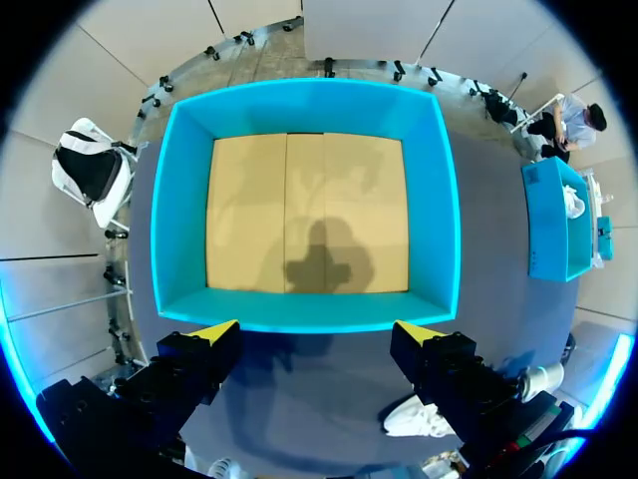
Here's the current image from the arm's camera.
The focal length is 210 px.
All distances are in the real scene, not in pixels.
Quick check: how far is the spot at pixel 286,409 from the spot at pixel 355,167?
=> Straight line: 50.2 centimetres.
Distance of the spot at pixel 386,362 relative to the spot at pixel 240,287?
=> Roughly 30.6 centimetres.
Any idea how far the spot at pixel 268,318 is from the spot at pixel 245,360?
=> roughly 20.2 centimetres
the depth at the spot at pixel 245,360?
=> That's 34.5 centimetres.
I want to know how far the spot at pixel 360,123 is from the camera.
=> Around 30.1 centimetres.
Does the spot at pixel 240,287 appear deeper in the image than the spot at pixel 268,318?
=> yes
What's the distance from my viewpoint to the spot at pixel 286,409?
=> Looks like 34.6 centimetres.
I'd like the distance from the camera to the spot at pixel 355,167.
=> Estimated at 34.0 centimetres.
